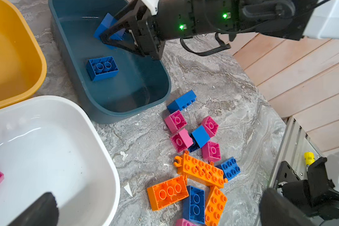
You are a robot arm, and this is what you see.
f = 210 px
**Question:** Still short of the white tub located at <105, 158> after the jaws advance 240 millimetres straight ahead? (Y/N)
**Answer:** N.

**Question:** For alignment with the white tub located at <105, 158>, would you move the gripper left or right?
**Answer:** Left.

